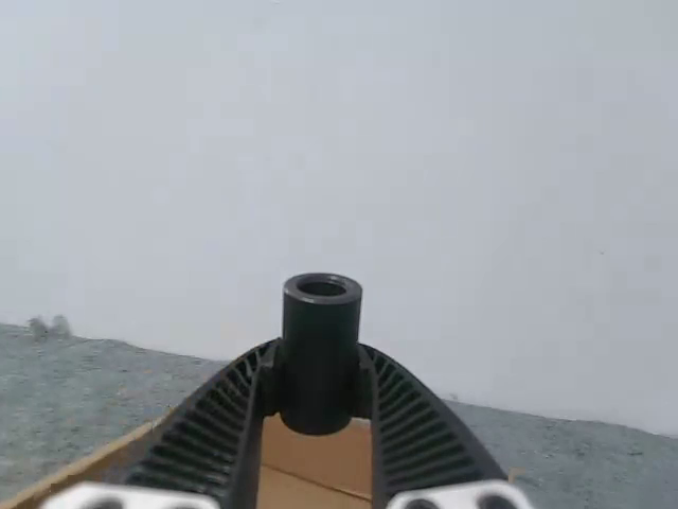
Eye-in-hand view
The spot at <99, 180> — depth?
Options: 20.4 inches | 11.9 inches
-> 20.4 inches
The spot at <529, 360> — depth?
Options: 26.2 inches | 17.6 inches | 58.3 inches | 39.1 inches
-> 17.6 inches
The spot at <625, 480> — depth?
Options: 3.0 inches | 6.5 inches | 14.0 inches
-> 14.0 inches
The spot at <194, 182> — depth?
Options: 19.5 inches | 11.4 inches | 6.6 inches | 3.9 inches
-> 19.5 inches
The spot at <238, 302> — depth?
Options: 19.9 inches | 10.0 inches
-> 19.9 inches
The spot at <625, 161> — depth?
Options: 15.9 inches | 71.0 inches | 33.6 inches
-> 15.9 inches
